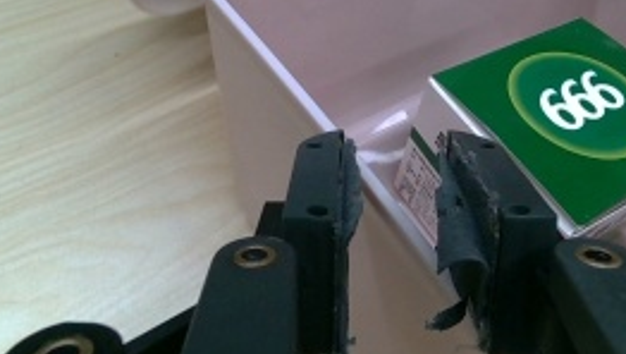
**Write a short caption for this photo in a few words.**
Robot gripper reaching toward a green box

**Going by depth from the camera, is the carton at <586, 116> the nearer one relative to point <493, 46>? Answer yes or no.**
yes

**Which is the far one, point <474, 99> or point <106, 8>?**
point <106, 8>

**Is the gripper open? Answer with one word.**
Yes

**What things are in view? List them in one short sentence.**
A black gripper, a green and white box, a pale pinkish bin and a light wooden surface are in view.

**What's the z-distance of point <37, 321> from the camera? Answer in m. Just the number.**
0.213

